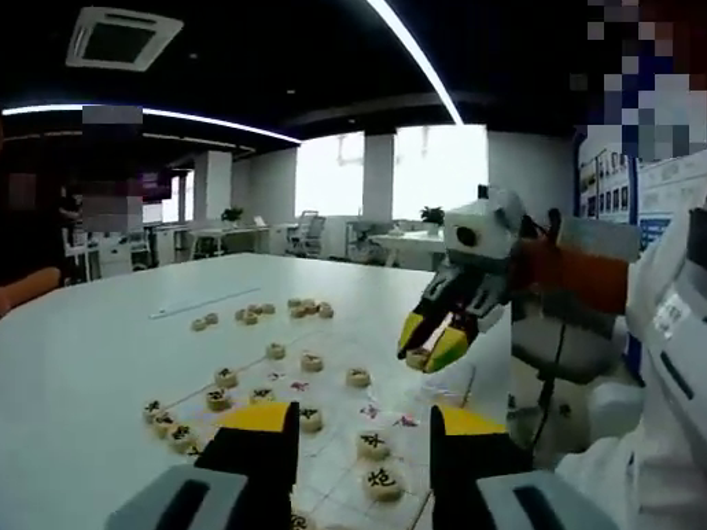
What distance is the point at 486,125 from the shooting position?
4.029 m

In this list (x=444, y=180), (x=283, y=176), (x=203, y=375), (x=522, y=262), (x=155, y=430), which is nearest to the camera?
(x=155, y=430)

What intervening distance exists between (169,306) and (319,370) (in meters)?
0.407

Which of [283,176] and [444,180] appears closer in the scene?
[444,180]

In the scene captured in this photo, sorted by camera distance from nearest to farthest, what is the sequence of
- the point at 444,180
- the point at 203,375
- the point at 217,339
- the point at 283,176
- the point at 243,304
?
the point at 203,375
the point at 217,339
the point at 243,304
the point at 444,180
the point at 283,176

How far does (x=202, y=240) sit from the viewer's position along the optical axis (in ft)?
13.425

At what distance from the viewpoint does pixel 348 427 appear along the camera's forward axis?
0.228 metres

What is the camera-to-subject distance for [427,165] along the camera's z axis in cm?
458.7

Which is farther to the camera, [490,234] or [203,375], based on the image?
[203,375]

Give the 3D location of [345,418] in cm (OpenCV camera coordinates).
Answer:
(-0.8, 14.1, 24.2)

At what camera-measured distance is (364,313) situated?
21.02 inches

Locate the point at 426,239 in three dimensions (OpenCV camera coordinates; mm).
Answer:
(604, -211, 2352)

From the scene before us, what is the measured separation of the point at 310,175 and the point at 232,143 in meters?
1.988

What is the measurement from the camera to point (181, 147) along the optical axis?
212.20 inches

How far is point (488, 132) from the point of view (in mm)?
4021

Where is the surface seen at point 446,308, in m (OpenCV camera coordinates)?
(0.102, 0.047, 0.302)

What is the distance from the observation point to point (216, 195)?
20.044ft

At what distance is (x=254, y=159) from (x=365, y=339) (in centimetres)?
707.8

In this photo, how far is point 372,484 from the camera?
15.3 centimetres

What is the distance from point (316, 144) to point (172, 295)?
581.2 centimetres

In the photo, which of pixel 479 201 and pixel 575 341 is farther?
pixel 575 341

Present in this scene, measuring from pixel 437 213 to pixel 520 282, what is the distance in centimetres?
304.8

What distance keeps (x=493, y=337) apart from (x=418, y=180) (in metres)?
4.642
